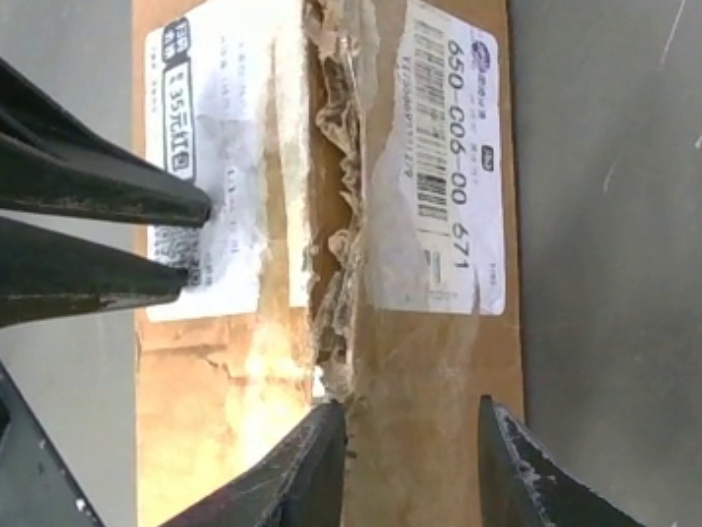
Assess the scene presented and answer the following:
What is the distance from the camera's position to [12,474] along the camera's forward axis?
401 millimetres

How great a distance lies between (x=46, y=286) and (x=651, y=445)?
0.463 ft

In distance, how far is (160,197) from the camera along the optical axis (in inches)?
6.79

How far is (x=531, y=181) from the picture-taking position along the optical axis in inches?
8.26

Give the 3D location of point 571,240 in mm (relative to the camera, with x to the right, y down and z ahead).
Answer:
(58, -6, 200)

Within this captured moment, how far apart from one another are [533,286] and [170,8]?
118 millimetres

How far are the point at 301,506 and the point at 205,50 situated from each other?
12.9cm

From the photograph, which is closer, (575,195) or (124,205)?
(124,205)

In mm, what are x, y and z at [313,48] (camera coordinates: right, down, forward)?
(-7, -45, 165)

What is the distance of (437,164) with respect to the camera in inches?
7.26

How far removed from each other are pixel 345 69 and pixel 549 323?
87 millimetres

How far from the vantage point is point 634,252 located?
0.187 meters

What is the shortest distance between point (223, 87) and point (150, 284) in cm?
4.8

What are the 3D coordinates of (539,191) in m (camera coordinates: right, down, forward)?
(0.052, -0.019, 0.208)

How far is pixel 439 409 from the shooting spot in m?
0.174

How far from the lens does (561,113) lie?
8.09 inches

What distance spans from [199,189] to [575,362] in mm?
103

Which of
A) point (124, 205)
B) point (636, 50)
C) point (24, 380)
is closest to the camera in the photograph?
point (124, 205)

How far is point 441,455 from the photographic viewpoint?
17.3 centimetres

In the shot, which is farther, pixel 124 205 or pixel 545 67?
pixel 545 67

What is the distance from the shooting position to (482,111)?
0.202m

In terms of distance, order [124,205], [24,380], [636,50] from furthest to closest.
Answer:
[24,380]
[636,50]
[124,205]

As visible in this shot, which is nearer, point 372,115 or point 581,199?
point 372,115
